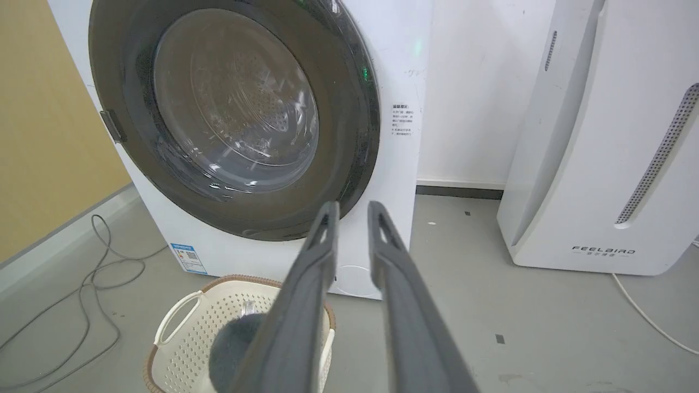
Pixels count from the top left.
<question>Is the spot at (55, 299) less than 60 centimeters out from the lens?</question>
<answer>No</answer>
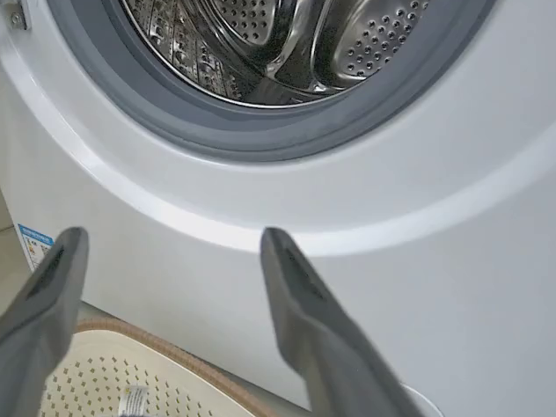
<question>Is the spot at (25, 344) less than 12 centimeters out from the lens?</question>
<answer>Yes</answer>
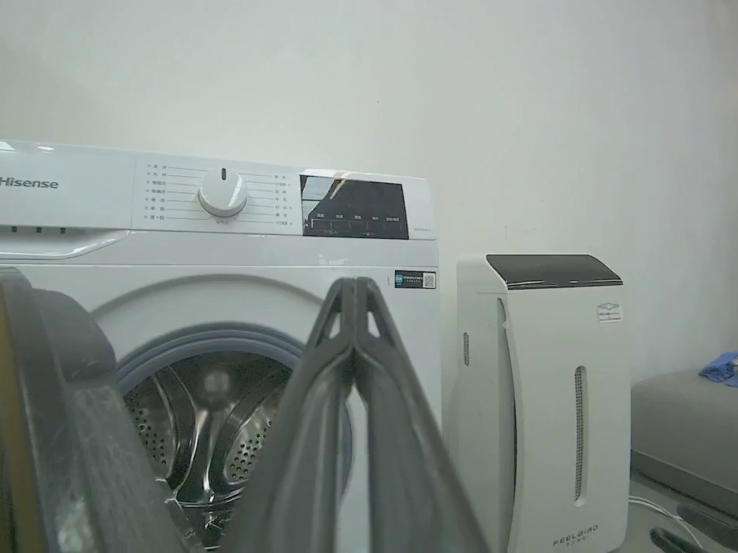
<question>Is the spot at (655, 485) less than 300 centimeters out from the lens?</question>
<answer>Yes</answer>
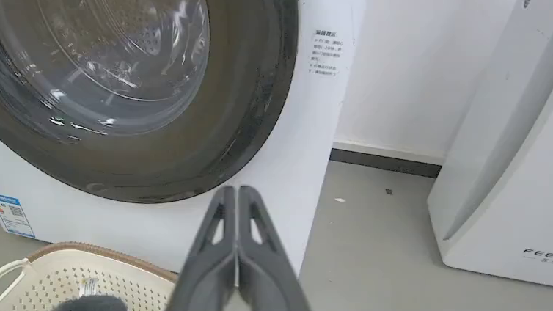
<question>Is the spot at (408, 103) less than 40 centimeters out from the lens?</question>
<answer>No</answer>
